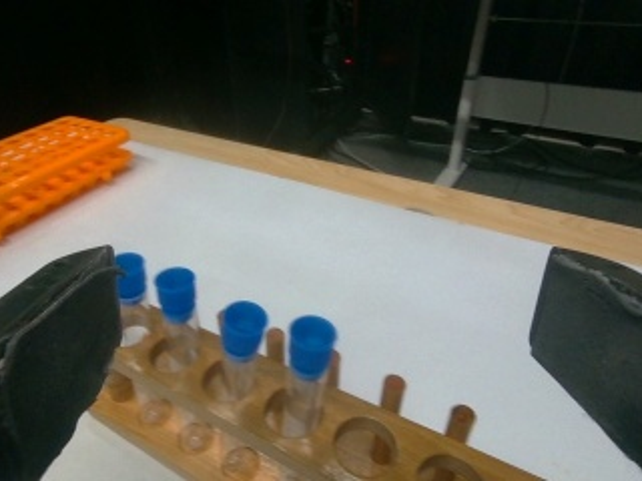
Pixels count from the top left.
What distance is there between the spot at column 438, row 35 and the wooden rack located at column 267, row 435? Answer: about 2.07m
For this image, determine the depth of the spot at column 199, row 125. Answer: about 1.67m
how far is it the spot at column 448, row 31 to the spot at column 404, row 455 Answer: about 2.07m
Which object lies further away from the lens, the wooden rack located at column 267, row 435 or the spot at column 448, row 31? Answer: the spot at column 448, row 31
Estimate the camera's range to the spot at column 283, row 27. Answer: about 1.45m
From the camera's point of view, is the spot at column 500, row 233 or the spot at column 438, row 35 farther away? Answer: the spot at column 438, row 35
I want the one farther from the camera, the spot at column 404, row 455 or the spot at column 332, row 31. Answer: the spot at column 332, row 31
How far is the spot at column 500, row 233 away from the spot at column 283, row 27? Answer: about 1.29m
